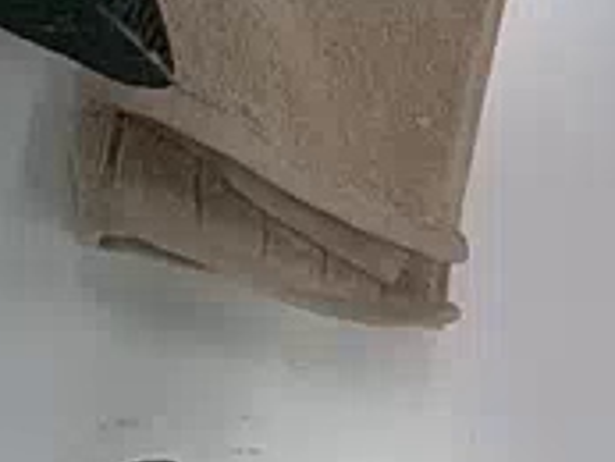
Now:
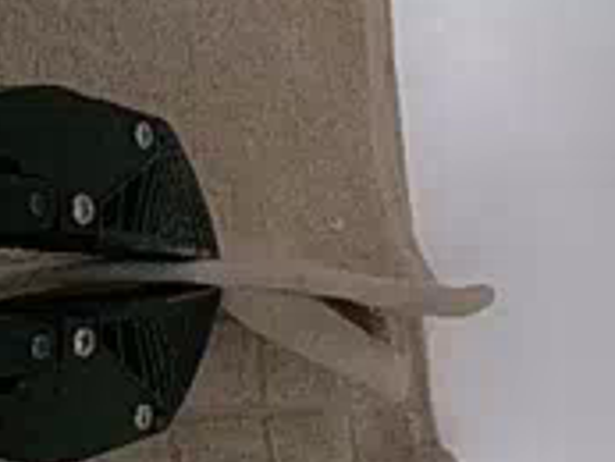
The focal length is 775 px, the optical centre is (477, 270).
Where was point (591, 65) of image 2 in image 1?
out of view
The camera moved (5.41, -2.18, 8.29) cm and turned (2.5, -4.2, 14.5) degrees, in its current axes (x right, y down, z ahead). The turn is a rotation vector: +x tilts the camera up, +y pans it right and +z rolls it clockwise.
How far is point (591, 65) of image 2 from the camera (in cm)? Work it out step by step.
Same point in image 1: out of view, so can't triangulate
Depth by eye ≈ 39.1 cm
